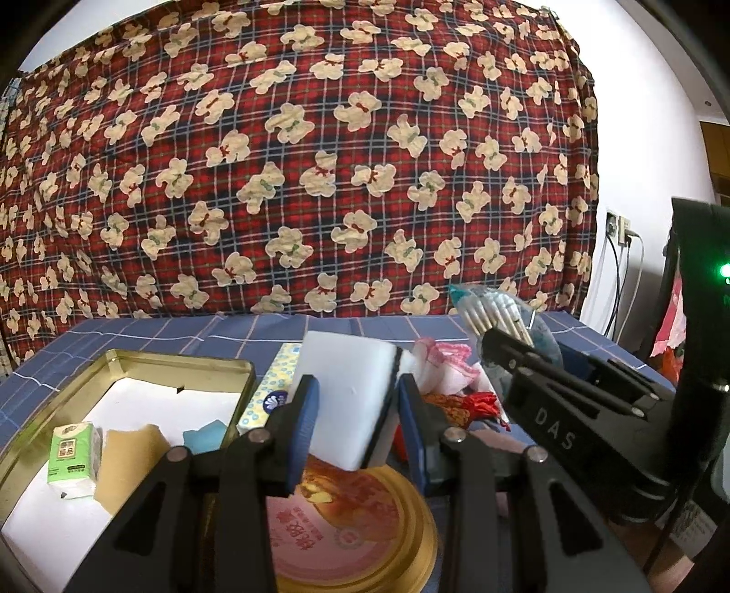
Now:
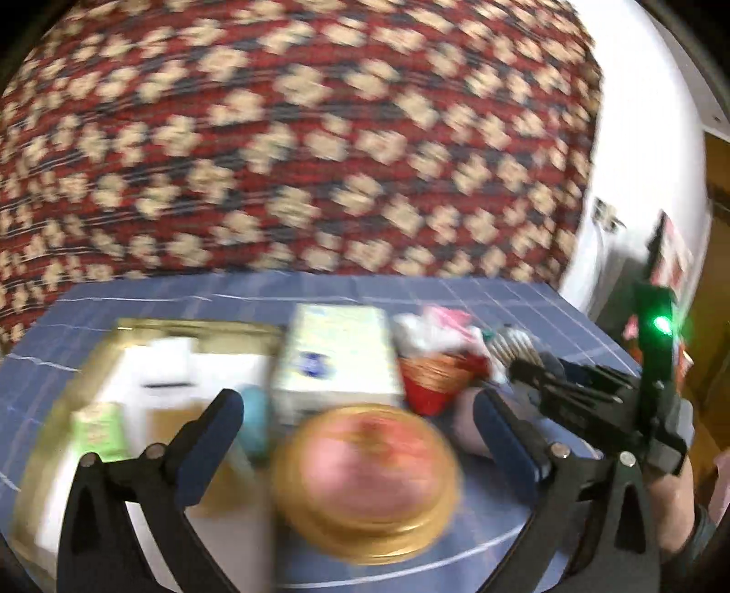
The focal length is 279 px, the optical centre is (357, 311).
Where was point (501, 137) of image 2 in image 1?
[496, 158]
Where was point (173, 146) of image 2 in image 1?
[169, 188]
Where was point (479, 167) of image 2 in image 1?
[477, 191]
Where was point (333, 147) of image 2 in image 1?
[324, 183]
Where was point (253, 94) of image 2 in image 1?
[244, 135]
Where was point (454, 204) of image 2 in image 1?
[455, 233]
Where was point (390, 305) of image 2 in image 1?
hidden
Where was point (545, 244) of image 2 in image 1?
[558, 267]
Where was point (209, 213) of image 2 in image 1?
[208, 254]
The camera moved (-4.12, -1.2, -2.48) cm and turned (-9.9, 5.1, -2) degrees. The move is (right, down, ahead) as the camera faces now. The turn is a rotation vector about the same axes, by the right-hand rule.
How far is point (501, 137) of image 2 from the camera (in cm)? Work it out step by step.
Same point in image 1: (496, 158)
Lens distortion: too large to triangulate
Depth ≈ 43.6 cm
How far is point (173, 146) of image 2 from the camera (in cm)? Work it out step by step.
Same point in image 1: (169, 188)
Lens distortion: too large to triangulate
Depth ≈ 30.9 cm
